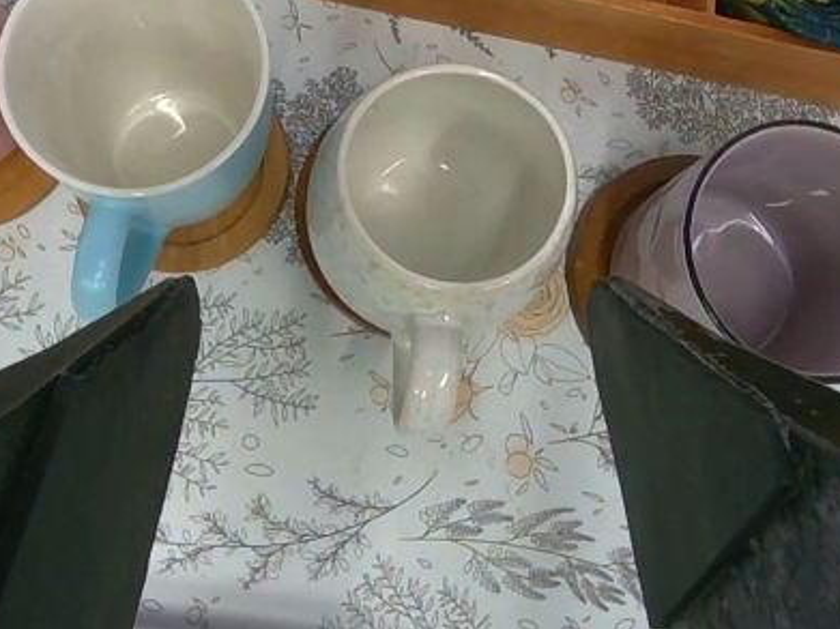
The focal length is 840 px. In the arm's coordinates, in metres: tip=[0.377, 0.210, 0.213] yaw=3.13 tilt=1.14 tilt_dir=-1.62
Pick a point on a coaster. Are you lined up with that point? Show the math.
Coaster: at (630, 189)
Spot straight below the gripper: (353, 367)
Error right in the image ≈ 0.118 m
Error up in the image ≈ 0.076 m
Image right, in the arm's axes = (cos(yaw), sin(yaw)) = (cos(3.13), sin(3.13)) = (-1.000, 0.012)
Image up, in the arm's axes = (-sin(yaw), cos(yaw)) = (-0.012, -1.000)
Move = error right * image right + error up * image up = 0.118 * (-1.000, 0.012) + 0.076 * (-0.012, -1.000) = (-0.119, -0.075) m
Target = tip + move = (0.377, 0.210) + (-0.119, -0.075) = (0.258, 0.135) m
Length of the move = sqrt((-0.119)^2 + (-0.075)^2) = 0.141 m
Lined up (within 0.02 m)? 0.141 >= 0.02, so no
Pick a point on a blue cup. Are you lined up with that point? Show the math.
Blue cup: at (134, 50)
Spot straight below the gripper: (353, 367)
Error right in the image ≈ -0.085 m
Error up in the image ≈ 0.113 m
Image right, in the arm's axes = (cos(yaw), sin(yaw)) = (cos(3.13), sin(3.13)) = (-1.000, 0.012)
Image up, in the arm's axes = (-sin(yaw), cos(yaw)) = (-0.012, -1.000)
Move = error right * image right + error up * image up = -0.085 * (-1.000, 0.012) + 0.113 * (-0.012, -1.000) = (0.084, -0.114) m
Target = tip + move = (0.377, 0.210) + (0.084, -0.114) = (0.461, 0.096) m
Length of the move = sqrt(0.084^2 + (-0.114)^2) = 0.142 m
Lined up (within 0.02 m)? 0.142 >= 0.02, so no
